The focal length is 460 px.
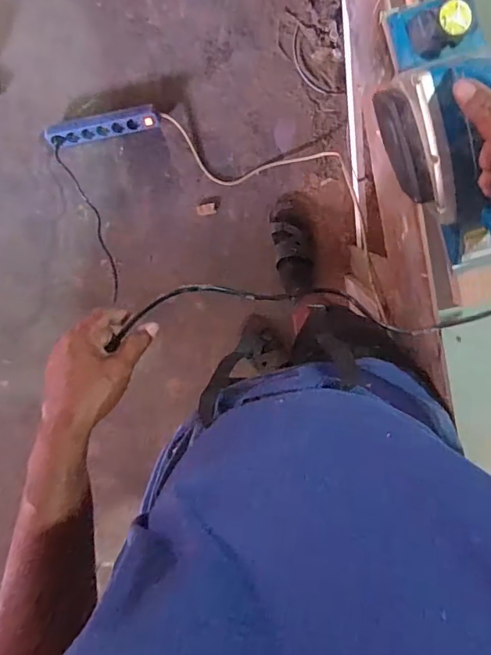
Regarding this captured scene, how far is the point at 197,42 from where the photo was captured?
120.3 centimetres

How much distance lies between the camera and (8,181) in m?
1.359

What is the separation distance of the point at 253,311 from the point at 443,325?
0.866 meters

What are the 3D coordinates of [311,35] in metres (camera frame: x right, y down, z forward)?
(0.186, -0.833, 1.187)

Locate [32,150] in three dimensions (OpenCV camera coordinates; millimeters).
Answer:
(-598, -512, 1322)

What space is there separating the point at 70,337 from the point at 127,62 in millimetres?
1081

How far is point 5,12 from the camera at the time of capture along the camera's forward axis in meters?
1.238

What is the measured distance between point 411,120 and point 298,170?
2.985 ft

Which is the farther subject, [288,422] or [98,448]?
[98,448]

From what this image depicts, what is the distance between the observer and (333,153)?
1228 millimetres

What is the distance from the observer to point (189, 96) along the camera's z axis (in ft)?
4.082

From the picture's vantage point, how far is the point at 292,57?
120.4cm

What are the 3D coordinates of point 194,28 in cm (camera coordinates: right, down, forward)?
(-14.4, -83.5, 119.3)

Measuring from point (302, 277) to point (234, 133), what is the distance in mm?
453

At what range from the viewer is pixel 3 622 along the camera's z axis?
41.7 cm

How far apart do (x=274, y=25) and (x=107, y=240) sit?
2.540ft

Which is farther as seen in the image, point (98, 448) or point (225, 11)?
point (98, 448)

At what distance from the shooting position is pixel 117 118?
1.262 metres

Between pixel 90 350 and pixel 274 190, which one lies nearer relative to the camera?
pixel 90 350

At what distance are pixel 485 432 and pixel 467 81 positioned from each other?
411mm

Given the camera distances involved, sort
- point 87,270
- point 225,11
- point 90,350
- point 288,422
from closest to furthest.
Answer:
point 288,422 < point 90,350 < point 225,11 < point 87,270

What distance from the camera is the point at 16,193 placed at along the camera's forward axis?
4.465ft

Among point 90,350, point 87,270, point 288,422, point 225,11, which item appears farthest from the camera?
point 87,270
